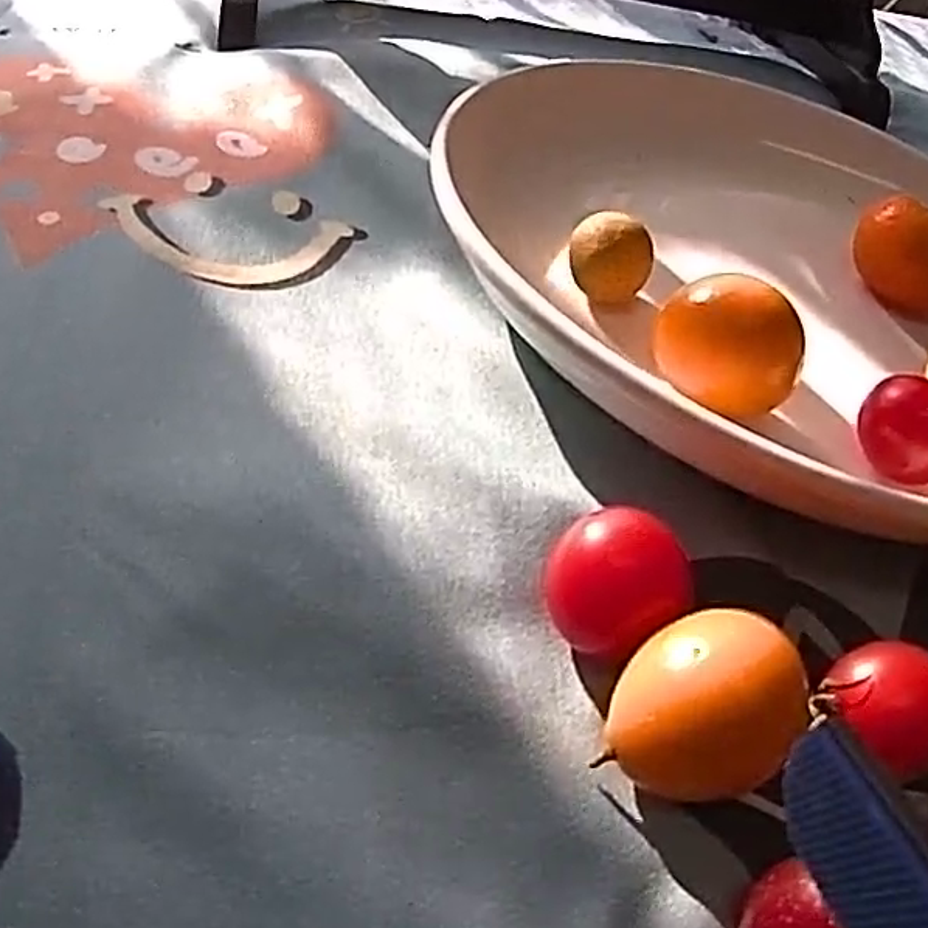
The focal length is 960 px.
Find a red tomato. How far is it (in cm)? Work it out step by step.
Location: (618, 573)
Edge pixels: (554, 623), (674, 535)
Size in the image = sqrt((674 - 554)**2 + (623 - 535)**2) = 149 px
Physical size ~ 3.0 cm
Distance from the camera = focal length * physical size / size in the image = 960 * 3.0 / 149 = 19.3 cm
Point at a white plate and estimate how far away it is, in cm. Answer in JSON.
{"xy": [739, 174], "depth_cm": 35.6}
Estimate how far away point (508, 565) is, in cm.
20.6
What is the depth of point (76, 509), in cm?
19.8
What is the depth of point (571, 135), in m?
0.338
